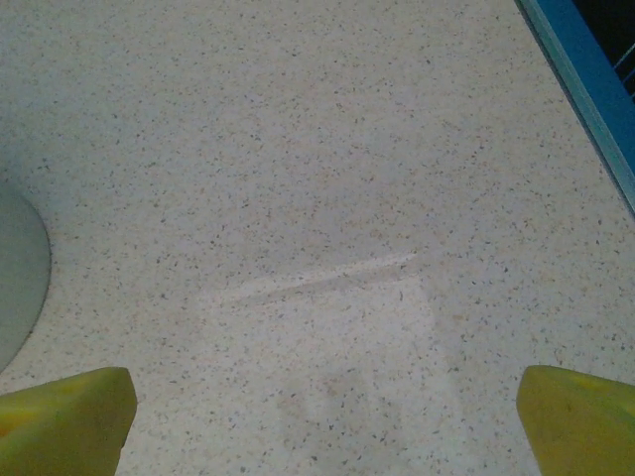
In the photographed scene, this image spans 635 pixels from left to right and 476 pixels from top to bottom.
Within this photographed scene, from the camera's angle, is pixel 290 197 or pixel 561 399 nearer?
pixel 561 399

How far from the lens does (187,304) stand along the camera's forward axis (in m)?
0.311

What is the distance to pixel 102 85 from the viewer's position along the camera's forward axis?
0.399 m

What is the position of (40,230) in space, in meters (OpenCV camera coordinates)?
(-0.240, -0.010, 0.332)

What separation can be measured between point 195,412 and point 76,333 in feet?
0.388

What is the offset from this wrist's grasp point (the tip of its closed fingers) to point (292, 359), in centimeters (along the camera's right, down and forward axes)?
(-2.1, 5.3, 19.8)

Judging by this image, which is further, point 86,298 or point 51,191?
point 51,191

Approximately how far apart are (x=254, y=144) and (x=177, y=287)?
0.147 meters

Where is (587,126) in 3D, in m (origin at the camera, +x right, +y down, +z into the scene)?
(0.246, -0.106, 0.352)

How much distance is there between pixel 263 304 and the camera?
30.7cm

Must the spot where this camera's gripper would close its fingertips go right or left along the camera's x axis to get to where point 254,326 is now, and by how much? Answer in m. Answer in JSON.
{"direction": "left", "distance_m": 0.051}

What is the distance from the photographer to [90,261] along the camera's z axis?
1.080 feet

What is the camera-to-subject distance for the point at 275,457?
0.268 meters

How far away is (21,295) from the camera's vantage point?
0.291 metres

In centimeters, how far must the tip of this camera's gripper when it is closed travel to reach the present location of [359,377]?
20.3

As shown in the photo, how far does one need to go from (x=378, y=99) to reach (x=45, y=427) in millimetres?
365

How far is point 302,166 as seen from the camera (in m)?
0.350

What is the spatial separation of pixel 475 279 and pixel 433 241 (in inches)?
1.74

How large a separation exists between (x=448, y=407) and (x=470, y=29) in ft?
1.195

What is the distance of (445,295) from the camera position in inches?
11.87

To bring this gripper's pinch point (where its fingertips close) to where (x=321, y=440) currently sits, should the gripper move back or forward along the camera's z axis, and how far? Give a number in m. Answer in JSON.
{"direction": "forward", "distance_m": 0.177}

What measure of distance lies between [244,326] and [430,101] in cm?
26.6

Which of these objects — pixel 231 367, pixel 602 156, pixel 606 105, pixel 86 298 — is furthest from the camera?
pixel 606 105

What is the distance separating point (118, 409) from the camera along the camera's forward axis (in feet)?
0.286

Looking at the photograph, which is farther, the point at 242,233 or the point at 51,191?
the point at 51,191

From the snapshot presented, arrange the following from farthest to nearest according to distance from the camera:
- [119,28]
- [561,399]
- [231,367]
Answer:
[119,28] → [231,367] → [561,399]

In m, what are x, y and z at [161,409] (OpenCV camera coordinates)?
(-0.116, 0.123, 0.283)
